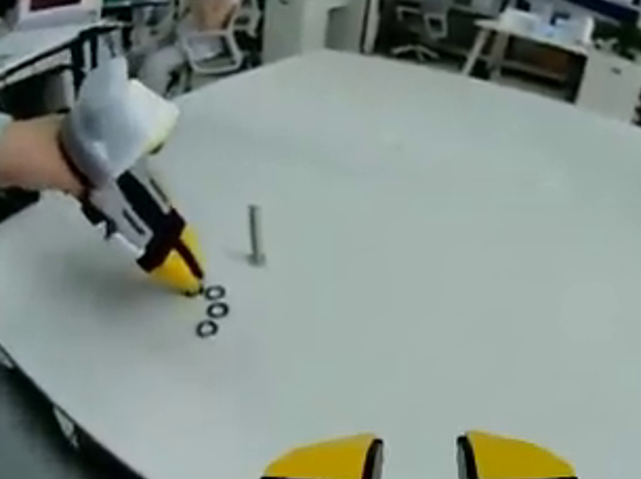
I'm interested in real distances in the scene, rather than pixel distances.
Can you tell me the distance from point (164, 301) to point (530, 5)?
5.229 meters

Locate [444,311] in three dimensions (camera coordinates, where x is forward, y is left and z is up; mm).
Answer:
(376, -108, -64)

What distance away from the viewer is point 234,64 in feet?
7.978

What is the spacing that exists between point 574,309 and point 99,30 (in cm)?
85.6

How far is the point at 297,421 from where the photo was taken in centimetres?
28.8

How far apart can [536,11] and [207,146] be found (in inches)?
194.92

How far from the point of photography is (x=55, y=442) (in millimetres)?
260

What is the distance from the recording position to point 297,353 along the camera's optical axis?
1.110 ft

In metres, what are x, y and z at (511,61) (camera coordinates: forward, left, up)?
(4.242, -2.012, 1.963)

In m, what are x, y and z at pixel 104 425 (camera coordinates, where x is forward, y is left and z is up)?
(0.272, 0.161, -0.129)

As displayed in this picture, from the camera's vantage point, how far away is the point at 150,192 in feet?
1.198

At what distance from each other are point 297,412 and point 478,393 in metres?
0.134

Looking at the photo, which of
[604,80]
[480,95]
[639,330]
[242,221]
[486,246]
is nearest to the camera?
[639,330]

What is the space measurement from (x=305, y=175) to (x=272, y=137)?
14.3 cm

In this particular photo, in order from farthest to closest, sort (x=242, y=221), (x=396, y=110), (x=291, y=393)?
1. (x=396, y=110)
2. (x=242, y=221)
3. (x=291, y=393)

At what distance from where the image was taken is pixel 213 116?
769 millimetres

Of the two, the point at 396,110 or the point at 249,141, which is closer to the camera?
the point at 249,141

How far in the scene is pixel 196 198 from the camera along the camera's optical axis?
0.528 meters

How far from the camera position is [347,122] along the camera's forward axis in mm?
748

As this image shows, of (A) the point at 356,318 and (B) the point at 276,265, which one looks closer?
(A) the point at 356,318

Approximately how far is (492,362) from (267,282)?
0.209 meters

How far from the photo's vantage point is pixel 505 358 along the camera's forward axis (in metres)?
0.329

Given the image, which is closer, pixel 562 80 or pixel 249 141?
pixel 249 141
